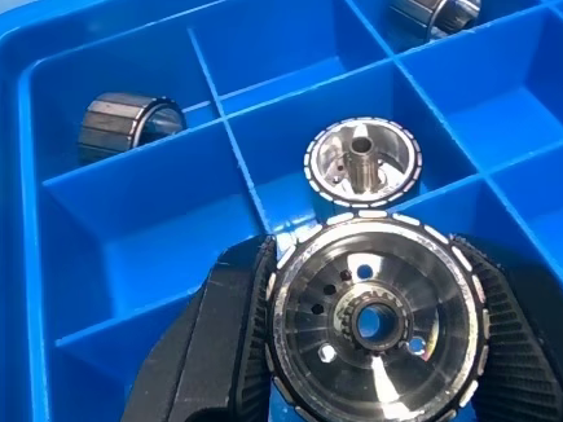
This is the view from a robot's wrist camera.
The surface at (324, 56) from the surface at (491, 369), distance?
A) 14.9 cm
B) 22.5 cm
A
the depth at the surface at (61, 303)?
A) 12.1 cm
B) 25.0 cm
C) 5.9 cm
A
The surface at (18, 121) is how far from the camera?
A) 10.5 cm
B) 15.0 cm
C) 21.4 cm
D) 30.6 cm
B
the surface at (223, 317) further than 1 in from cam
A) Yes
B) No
A
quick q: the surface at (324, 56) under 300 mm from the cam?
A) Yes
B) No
A
